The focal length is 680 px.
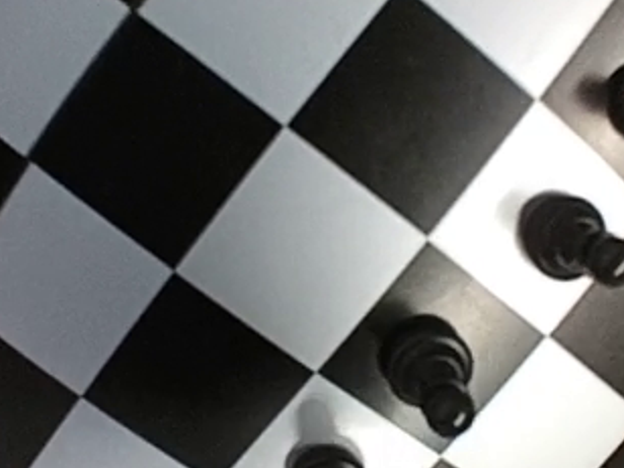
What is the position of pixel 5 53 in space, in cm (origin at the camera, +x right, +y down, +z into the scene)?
(-5.3, -3.1, 10.7)

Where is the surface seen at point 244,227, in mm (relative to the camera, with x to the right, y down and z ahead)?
(-12, -1, 116)

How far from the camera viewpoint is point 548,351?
12.5 cm

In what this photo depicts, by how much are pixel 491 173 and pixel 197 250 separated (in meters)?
0.05

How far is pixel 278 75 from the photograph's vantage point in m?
0.11

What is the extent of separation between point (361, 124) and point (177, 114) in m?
0.03

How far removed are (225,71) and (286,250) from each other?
3.2cm

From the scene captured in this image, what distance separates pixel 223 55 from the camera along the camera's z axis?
11.0cm

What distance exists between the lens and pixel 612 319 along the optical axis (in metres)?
0.12

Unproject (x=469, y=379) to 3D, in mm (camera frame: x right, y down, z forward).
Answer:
(28, 27, 120)

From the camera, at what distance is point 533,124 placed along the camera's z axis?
0.12 m

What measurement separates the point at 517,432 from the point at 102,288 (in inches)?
3.33

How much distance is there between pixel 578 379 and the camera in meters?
0.13

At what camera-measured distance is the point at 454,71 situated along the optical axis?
11.2 cm

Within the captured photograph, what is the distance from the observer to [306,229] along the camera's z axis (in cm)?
11.7

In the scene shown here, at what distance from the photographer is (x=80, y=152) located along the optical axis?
0.11m

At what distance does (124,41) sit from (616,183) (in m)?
0.09

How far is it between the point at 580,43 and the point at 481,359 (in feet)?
0.20
